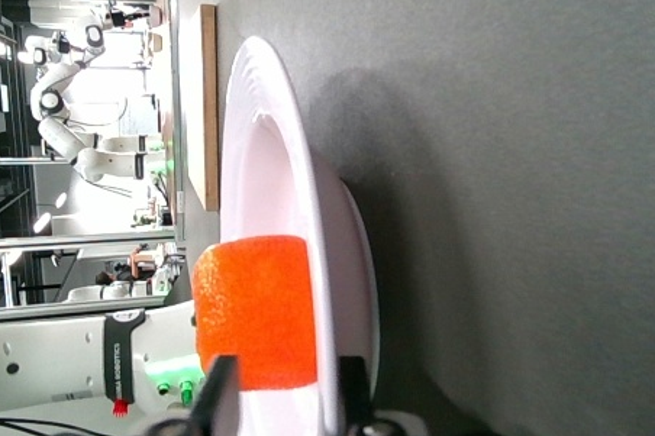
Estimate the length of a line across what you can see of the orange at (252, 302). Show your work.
Real span ≈ 5.4 cm
Edges: (248, 238), (259, 390)
Apparent span = √((259 - 248)² + (390 - 238)²) = 152 px
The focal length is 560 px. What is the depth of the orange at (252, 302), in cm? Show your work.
Depth = focal length · real span / apparent span = 560 · 5.4 / 152 = 19.9 cm
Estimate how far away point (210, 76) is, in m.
0.637
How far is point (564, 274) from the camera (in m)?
0.107
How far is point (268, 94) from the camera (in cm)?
20.3
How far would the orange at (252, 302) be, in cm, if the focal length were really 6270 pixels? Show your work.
Depth = focal length · real span / apparent span = 6270 · 5.4 / 152 = 222.8 cm
